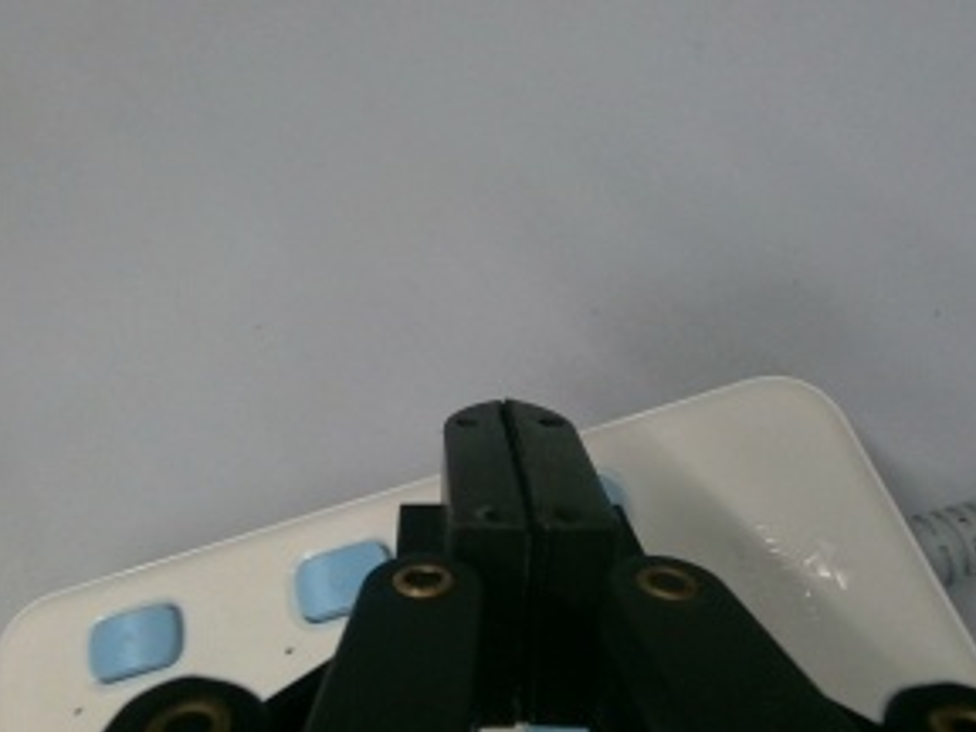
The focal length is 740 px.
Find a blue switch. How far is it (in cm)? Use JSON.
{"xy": [133, 645], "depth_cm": 13.6}
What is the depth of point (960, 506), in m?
0.126
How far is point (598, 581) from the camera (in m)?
0.075
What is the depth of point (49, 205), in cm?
24.9
